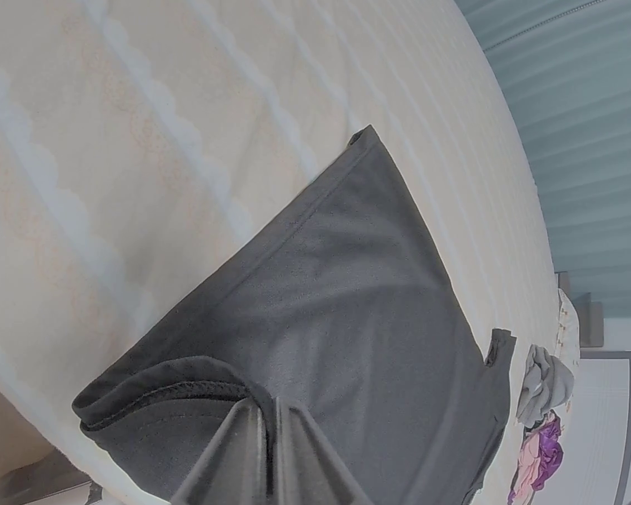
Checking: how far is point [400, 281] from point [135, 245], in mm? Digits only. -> 221
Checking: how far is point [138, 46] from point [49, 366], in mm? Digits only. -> 189
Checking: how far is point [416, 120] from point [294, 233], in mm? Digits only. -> 265
